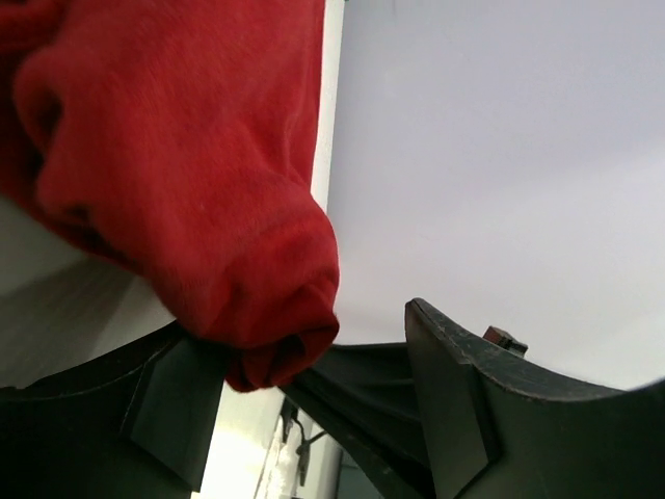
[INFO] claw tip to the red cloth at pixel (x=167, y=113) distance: 82mm
